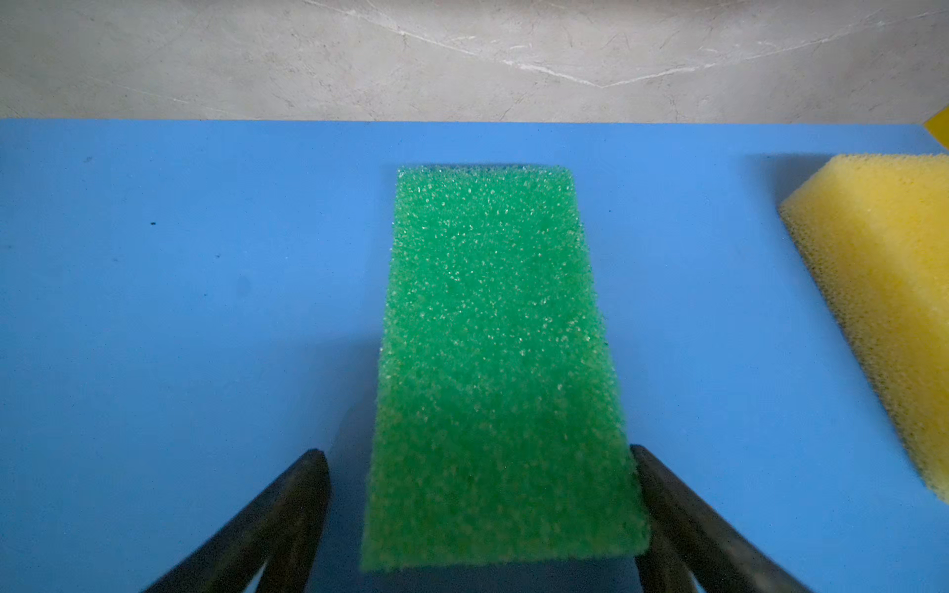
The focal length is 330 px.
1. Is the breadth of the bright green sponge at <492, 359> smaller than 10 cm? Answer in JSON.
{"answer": true}
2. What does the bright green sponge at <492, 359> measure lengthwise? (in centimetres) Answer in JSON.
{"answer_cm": 11.4}
